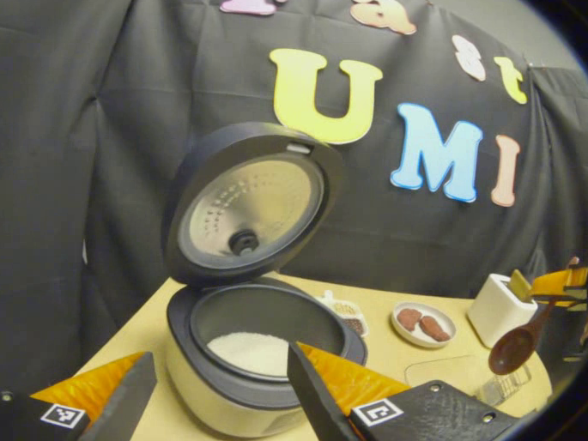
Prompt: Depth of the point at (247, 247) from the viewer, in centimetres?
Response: 39.7 cm

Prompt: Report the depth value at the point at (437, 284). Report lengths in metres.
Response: 0.940 m

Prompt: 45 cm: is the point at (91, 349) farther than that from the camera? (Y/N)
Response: Y

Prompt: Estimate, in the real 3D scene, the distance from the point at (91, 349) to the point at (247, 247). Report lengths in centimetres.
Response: 92.5 cm

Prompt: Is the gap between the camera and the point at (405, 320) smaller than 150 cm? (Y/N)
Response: Y

